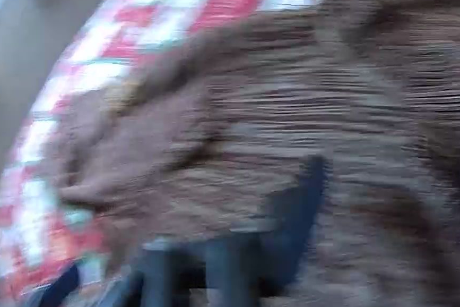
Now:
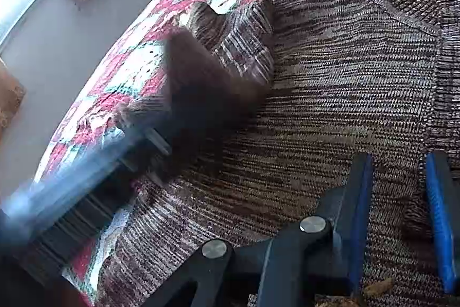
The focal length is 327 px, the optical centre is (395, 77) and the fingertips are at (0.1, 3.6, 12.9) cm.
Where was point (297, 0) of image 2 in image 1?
[239, 36]
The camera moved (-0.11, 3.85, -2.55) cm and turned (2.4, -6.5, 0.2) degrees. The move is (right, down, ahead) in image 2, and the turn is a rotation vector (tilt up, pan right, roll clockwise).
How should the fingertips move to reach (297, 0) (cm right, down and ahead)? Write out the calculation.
Same point in image 1: (239, 36)
Lens distortion: large, but it mostly cancels out here
Corrected for the turn = (239, 36) rotated by (-2.4, 6.5, -0.2) degrees = (283, 52)
Shift in y = 52 - 0 = 52 px
Pixels from centre = 52 - 77 = -25 px
Depth = (focal length * move down - pixels from centre * move ahead) / shift = (327 * 3.85 - (-25) * (-2.55)) / 52 = (1258.95 - 63.75) / 52 = 1195.2 / 52 = 23.0 cm
Right of the camera: about -7.3 cm
Down from the camera: about -5.7 cm
From the fingertips = (right, down, depth) - fingertips = (-7.3, -5.7, 23.0) - (0.1, 3.6, 12.9) = (-7.4, -9.3, 10.1) cm
Is that point where the fingertips would close? no
